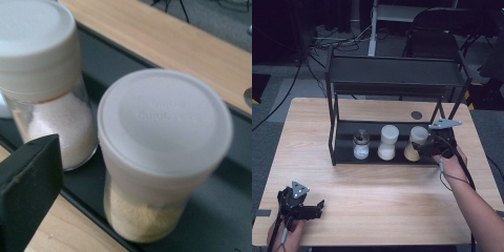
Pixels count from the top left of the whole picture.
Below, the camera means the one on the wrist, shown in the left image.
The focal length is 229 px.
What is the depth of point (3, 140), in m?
0.231
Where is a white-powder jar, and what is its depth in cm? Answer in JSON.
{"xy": [42, 88], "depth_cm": 12.4}
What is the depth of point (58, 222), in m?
0.203
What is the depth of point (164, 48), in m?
0.354
